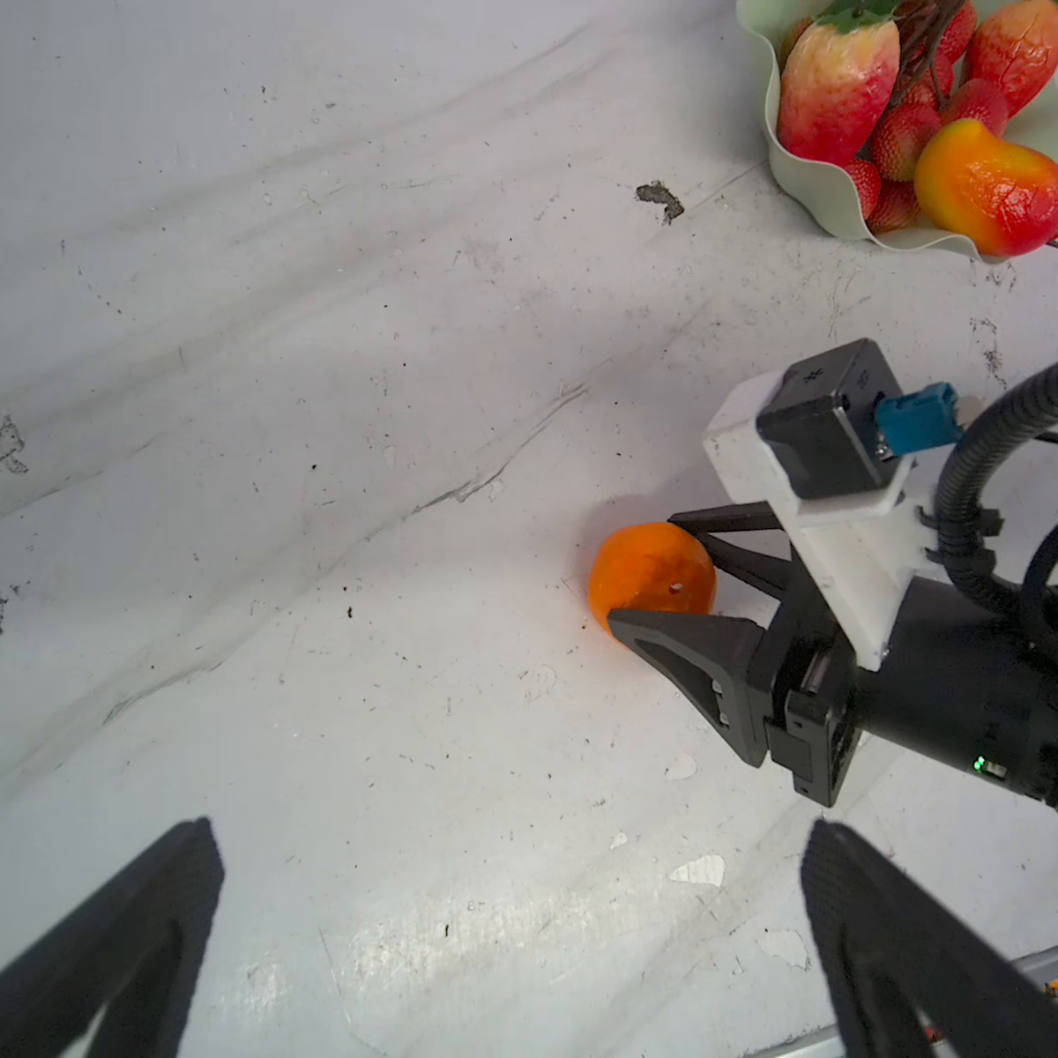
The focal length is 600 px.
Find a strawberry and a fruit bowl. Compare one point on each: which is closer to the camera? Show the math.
Strawberry: at (845, 56), depth ≈ 30.3 cm
Fruit bowl: at (1046, 126), depth ≈ 37.2 cm
Depths: 30.3 < 37.2
Answer: strawberry
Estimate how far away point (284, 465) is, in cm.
28.6
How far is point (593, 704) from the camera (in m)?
0.30
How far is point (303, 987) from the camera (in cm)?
24.9
